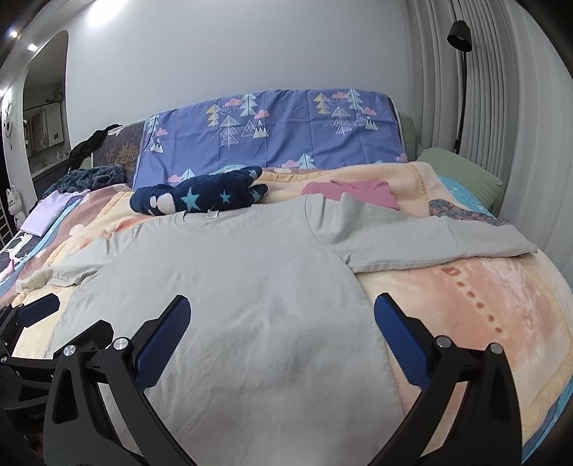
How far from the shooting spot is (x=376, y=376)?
154 millimetres

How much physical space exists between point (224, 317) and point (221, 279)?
67 mm

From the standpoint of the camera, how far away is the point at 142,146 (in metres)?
1.019

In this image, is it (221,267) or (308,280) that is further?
(221,267)

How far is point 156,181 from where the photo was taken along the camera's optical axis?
96.5 centimetres

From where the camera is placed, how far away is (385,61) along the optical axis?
104.6 cm

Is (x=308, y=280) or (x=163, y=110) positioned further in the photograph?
(x=163, y=110)

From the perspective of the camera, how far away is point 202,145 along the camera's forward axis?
3.444 feet

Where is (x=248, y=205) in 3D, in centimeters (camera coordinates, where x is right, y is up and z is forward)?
(-8.4, 6.1, 49.7)

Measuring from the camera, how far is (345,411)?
13.2 cm

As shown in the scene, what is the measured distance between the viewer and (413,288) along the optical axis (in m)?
0.232

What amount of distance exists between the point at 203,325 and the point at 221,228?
0.215 m

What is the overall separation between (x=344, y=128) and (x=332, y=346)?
1.127 m

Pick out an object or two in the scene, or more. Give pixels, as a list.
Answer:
- bed (501, 305)

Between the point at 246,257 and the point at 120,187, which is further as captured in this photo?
the point at 120,187

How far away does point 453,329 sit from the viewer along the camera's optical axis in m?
0.170

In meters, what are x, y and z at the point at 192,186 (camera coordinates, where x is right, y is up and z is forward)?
(-0.219, 0.109, 0.484)

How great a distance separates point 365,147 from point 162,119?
116.8cm
